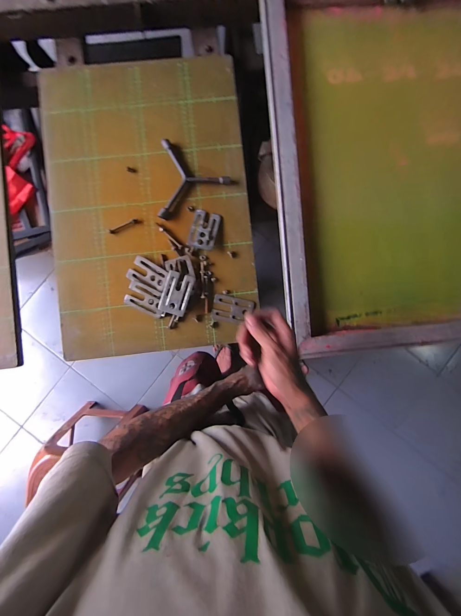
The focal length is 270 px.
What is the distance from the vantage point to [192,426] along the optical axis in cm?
44.2

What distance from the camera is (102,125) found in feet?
1.79

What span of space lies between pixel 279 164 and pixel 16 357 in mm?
633

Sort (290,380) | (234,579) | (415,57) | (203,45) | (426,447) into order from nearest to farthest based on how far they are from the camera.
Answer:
(234,579) → (290,380) → (415,57) → (203,45) → (426,447)

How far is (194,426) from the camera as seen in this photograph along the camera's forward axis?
0.44 metres

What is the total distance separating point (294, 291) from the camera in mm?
523

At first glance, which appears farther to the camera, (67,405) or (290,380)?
(67,405)

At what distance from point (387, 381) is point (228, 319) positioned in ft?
5.29

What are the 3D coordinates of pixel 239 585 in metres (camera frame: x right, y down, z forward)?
(0.006, 0.190, 0.186)

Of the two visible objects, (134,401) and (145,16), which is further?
(134,401)

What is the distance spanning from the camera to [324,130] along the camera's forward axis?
21.19 inches

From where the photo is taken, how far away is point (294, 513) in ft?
0.86

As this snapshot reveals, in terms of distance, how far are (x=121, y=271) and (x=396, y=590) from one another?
0.56 metres

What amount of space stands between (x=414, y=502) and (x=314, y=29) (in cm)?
227.9

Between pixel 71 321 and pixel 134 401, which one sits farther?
pixel 134 401

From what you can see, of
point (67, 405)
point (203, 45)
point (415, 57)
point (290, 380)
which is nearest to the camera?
point (290, 380)

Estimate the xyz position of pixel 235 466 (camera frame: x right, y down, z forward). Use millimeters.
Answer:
(5, 177, 305)

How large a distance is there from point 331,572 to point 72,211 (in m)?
0.64

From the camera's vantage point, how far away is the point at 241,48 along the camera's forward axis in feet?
2.01

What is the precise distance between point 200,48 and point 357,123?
1.200 feet

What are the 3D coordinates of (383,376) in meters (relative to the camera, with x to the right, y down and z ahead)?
(0.968, 0.435, 1.712)

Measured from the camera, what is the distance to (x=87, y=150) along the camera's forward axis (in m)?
0.54

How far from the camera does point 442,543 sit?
60.51 inches
